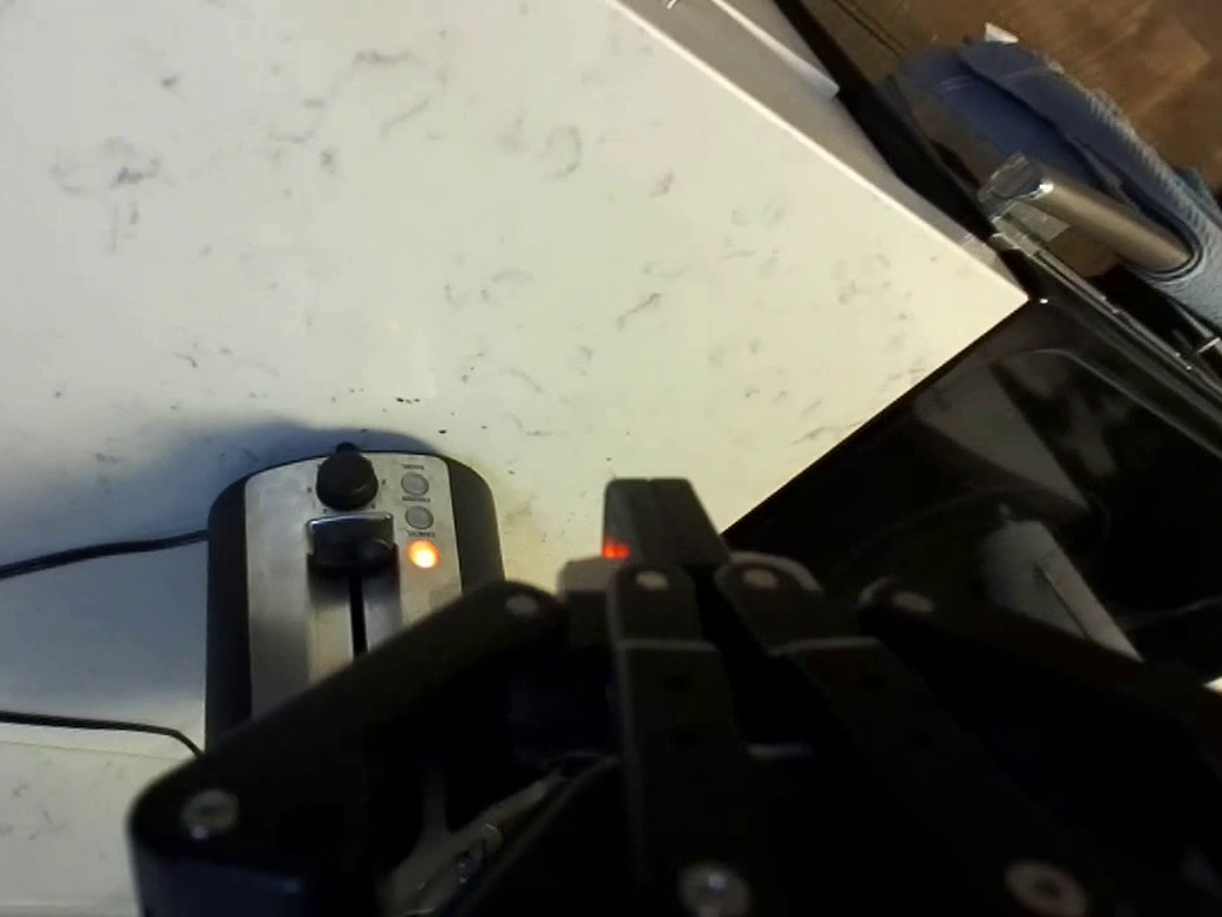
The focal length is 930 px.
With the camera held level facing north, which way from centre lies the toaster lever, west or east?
west
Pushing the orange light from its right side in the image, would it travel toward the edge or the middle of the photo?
the edge
